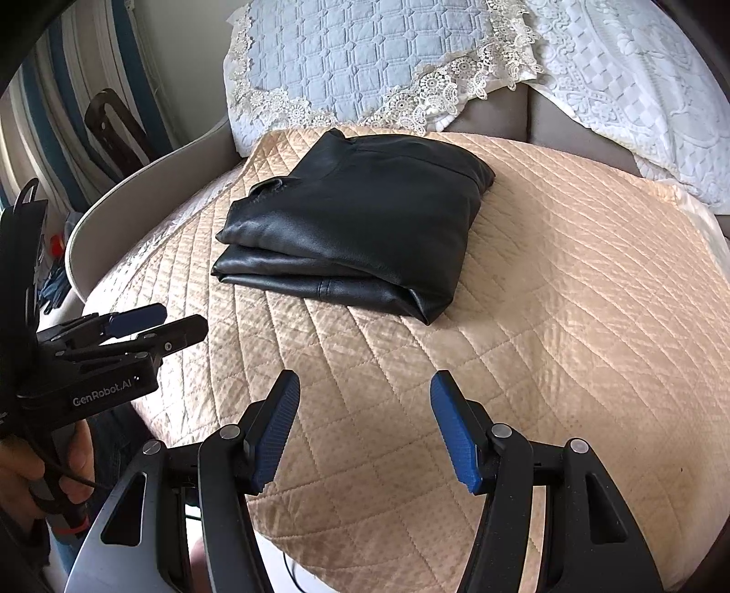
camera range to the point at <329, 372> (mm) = 180
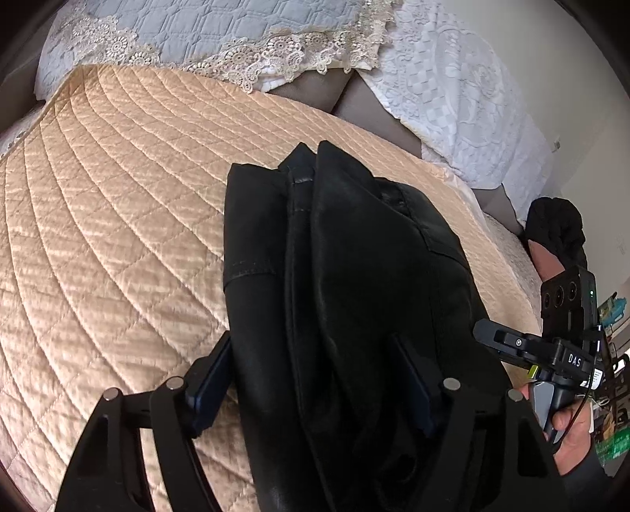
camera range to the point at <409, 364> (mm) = 83
